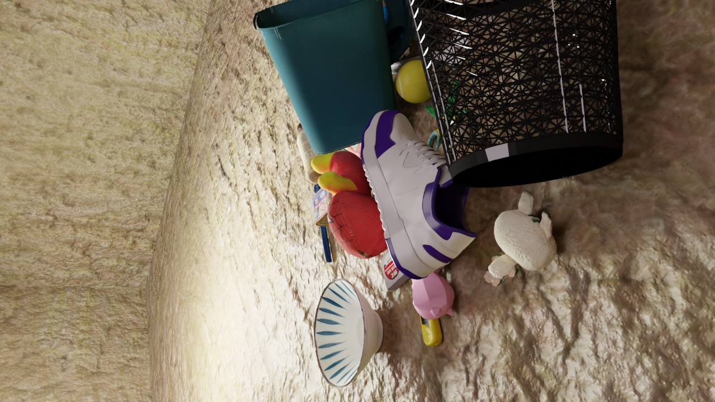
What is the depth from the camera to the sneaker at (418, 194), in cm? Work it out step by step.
Edges: (384, 110), (434, 272)
Real span parallel to the image plane ≈ 21.4 cm
Span in pixels = √((434 − 384)² + (272 − 110)²) = 170 px
Focal length ≈ 510 px
Distance = focal length × real span / span in pixels = 510 × 21.4 / 170 = 64.2 cm
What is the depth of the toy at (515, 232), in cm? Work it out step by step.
Edges: (527, 191), (493, 285)
Real span parallel to the image plane ≈ 11.5 cm
Span in pixels = √((527 − 493)² + (285 − 191)²) = 100 px
Distance = focal length × real span / span in pixels = 510 × 11.5 / 100 = 58.6 cm
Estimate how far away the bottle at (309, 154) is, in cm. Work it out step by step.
Edges: (299, 124), (316, 183)
Real span parallel to the image plane ≈ 13.6 cm
Span in pixels = √((316 − 299)² + (183 − 124)²) = 61 px
Distance = focal length × real span / span in pixels = 510 × 13.6 / 61 = 113.7 cm
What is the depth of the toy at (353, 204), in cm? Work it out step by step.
Edges: (334, 151), (367, 258)
Real span parallel to the image plane ≈ 19.1 cm
Span in pixels = √((367 − 334)² + (258 − 151)²) = 112 px
Distance = focal length × real span / span in pixels = 510 × 19.1 / 112 = 87.0 cm
